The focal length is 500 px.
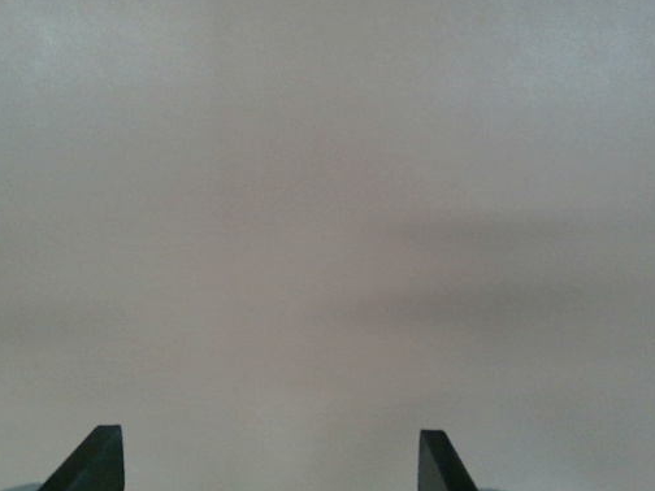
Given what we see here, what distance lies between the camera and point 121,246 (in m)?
0.550

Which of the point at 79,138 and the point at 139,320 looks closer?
the point at 79,138

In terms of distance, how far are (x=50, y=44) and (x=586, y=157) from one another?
580 mm

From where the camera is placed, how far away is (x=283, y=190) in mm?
549

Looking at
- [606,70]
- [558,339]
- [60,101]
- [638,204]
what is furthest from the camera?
[558,339]

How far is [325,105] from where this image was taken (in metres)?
0.529

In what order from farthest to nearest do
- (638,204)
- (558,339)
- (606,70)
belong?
(558,339) > (638,204) > (606,70)

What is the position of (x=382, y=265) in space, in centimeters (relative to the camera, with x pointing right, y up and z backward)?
(6.3, -2.3, -58.3)

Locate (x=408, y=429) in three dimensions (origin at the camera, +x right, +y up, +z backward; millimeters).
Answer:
(104, -237, -647)

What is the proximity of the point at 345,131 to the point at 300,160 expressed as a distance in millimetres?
56

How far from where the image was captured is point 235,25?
500 mm

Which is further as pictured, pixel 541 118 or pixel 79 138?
pixel 541 118

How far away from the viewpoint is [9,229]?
533mm

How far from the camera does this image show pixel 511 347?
628mm

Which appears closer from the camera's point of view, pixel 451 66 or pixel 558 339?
pixel 451 66

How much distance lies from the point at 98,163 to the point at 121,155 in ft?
0.087

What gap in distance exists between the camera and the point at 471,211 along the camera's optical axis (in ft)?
1.887

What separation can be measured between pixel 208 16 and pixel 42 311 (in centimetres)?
37.4

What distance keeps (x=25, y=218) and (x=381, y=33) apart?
426 millimetres

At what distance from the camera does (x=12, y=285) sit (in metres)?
0.550

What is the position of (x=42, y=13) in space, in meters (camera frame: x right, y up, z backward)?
(-0.279, 0.227, -0.481)

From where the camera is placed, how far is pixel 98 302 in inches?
22.23

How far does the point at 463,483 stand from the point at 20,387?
0.627 meters
